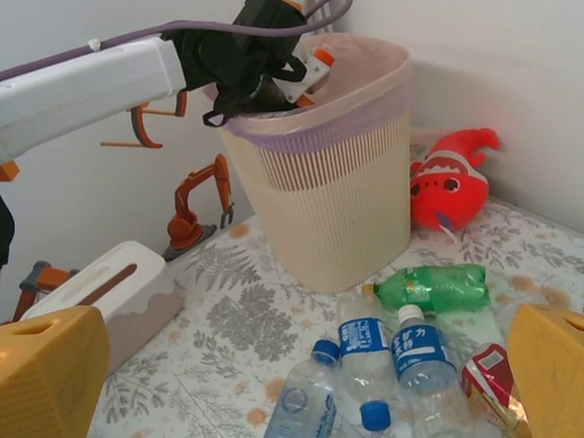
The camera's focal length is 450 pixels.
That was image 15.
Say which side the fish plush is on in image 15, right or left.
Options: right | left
right
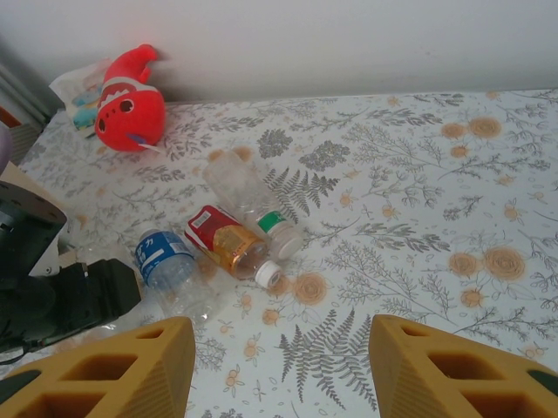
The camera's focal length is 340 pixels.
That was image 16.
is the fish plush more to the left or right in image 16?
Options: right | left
left
